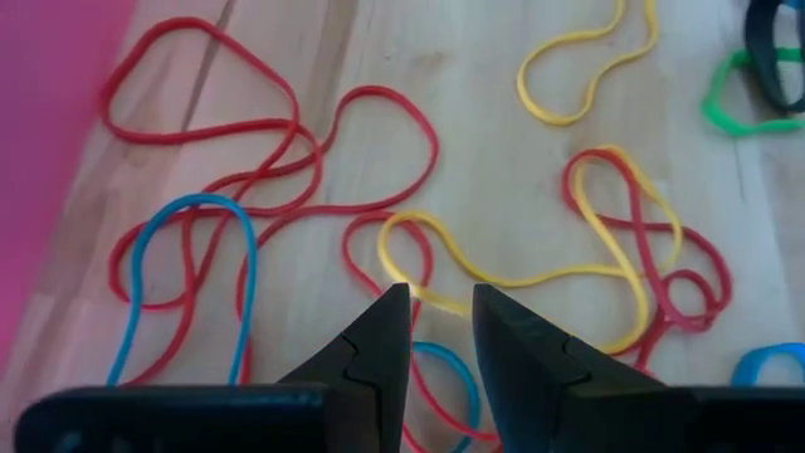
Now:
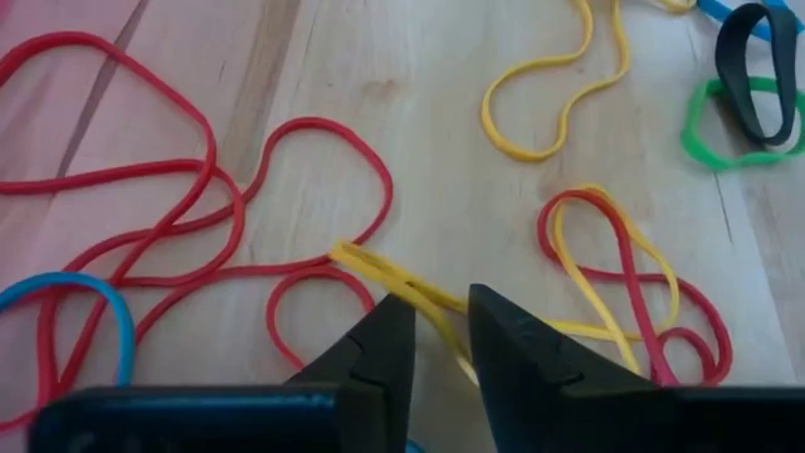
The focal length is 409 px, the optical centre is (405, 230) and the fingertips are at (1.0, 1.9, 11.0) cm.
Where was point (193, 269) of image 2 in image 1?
[283, 203]
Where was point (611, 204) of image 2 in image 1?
[626, 162]
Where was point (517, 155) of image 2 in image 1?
[547, 119]
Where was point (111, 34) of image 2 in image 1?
[214, 17]
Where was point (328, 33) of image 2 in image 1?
[386, 12]
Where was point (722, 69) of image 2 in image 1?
[749, 41]
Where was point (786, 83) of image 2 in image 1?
out of view
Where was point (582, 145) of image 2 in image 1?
[609, 111]
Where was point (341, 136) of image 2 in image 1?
[397, 101]
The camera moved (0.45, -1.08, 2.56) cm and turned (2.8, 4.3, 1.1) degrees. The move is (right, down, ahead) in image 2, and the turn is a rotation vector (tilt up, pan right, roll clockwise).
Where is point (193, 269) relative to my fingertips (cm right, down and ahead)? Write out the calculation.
Match in image 1: (283, 203)
Lens distortion: small
Without the rotation = (283, 203) rotated by (-2.8, -4.3, -1.1) degrees = (249, 225)
Parallax in x = 249 − 193 = 56 px
Pixels from centre = 249 − 405 = -156 px
Depth = (focal length × move right − pixels from centre × move ahead) ÷ parallax = (409 × 0.45 − (-156) × 2.56) ÷ 56 = (184.05 − (-399.36)) ÷ 56 = 583.41 ÷ 56 = 10.4 cm
Right of the camera = (x − centre x) × depth ÷ focal length = (193 − 405) × 10.4 ÷ 409 = -5.4 cm
Down from the camera = (y − centre y) × depth ÷ focal length = (269 − 230) × 10.4 ÷ 409 = 1.0 cm
From the fingertips = (right, down, depth) − fingertips = (-5.4, 1.0, 10.4) − (1.0, 1.9, 11.0) = (-6.4, -0.9, -0.6) cm
If I closed now, would that point be between the fingertips? no
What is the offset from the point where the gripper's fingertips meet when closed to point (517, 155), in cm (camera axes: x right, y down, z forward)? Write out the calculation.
Match in image 1: (547, 119)
Lens distortion: small
Without the rotation = (547, 119) rotated by (-2.8, -4.3, -1.1) degrees = (510, 140)
Parallax in y = 140 − 155 = -15 px
Pixels from centre = 140 − 230 = -90 px
Depth = (focal length × move down − pixels from centre × move ahead) ÷ parallax = (409 × (-1.08) − (-90) × 2.56) ÷ (-15) = (-441.72 − (-230.4)) ÷ (-15) = -211.32 ÷ (-15) = 14.1 cm
Right of the camera = (x − centre x) × depth ÷ focal length = (517 − 405) × 14.1 ÷ 409 = 3.9 cm
Down from the camera = (y − centre y) × depth ÷ focal length = (155 − 230) × 14.1 ÷ 409 = -2.6 cm
From the fingertips = (right, down, depth) − fingertips = (3.9, -2.6, 14.1) − (1.0, 1.9, 11.0) = (2.9, -4.5, 3.1) cm
If I closed now, would that point be between the fingertips? no
